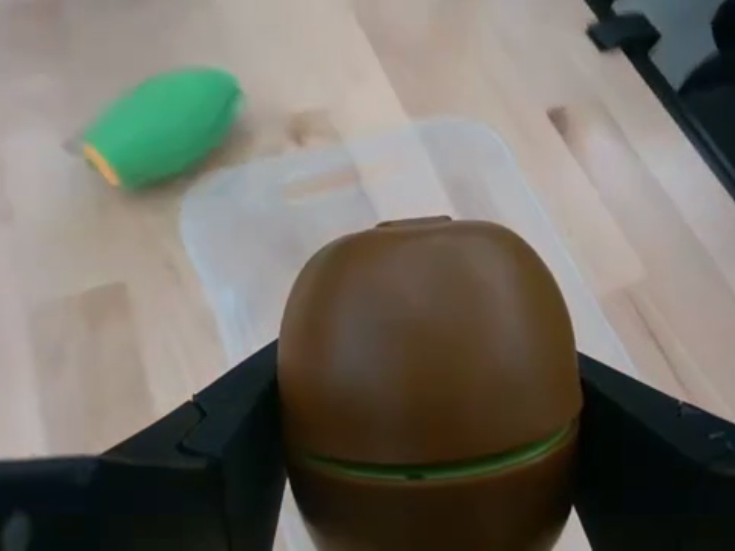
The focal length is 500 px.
In gripper-forward terms, how far away is the tupperware at (394, 182) from the tips (mm)? Answer: 199 mm
Give the two-axis move, ignoring depth, that centers the gripper on the brown kiwi at (421, 337). Answer in mm. Answer: 5 mm to the left; 25 mm up
Along the hand's up/down axis, how far is the tupperware at (394, 182) from the gripper's pointing line (mm)? Answer: 10 mm up
How much left-right adjustment before the fingers are lined up with the tupperware at (394, 182) (mm)? Answer: 4 mm to the left
